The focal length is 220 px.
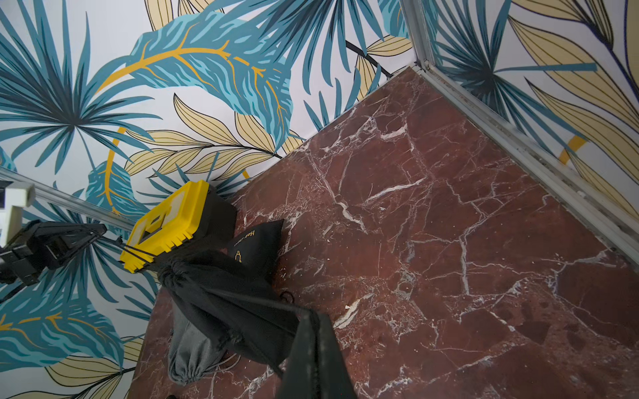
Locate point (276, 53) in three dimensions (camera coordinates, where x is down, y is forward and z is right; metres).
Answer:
(-0.361, 0.606, -0.101)

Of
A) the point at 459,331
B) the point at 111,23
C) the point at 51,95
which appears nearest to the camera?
the point at 459,331

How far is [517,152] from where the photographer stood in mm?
392

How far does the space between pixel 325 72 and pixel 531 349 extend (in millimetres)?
681

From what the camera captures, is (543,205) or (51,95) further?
(51,95)

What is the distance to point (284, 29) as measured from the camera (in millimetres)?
576

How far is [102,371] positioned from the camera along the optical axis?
69.6cm

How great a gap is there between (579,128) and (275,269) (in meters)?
0.59

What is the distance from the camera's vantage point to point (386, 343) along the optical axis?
0.35m

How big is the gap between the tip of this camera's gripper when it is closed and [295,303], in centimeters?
42.8

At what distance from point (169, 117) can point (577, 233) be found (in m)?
0.91

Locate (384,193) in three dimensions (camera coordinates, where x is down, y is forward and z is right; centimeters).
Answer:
(-0.7, 48.9, 15.3)

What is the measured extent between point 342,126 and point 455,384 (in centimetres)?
58.8

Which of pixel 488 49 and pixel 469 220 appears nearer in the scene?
pixel 469 220

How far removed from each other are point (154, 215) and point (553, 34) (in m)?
0.96

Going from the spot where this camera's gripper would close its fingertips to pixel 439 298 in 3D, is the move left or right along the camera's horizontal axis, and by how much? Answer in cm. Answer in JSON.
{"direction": "right", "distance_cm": 19.3}

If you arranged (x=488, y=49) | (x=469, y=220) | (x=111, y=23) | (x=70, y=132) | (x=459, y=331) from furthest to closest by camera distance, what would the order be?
(x=70, y=132) > (x=111, y=23) > (x=488, y=49) > (x=469, y=220) > (x=459, y=331)

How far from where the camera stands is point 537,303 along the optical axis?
0.28 meters

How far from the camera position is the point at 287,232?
0.60 metres

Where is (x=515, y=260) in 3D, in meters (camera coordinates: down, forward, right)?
(0.084, 0.316, 0.285)

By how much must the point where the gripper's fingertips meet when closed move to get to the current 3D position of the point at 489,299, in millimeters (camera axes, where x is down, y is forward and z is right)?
(84, 216, 244)

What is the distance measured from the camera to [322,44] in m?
0.61

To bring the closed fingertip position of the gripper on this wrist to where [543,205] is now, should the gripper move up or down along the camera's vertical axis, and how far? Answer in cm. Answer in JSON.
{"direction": "up", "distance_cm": 3.7}

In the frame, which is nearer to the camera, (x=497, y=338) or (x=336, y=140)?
(x=497, y=338)

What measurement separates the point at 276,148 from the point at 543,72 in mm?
671

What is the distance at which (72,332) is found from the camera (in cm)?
67.9

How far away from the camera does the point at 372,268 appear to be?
426mm
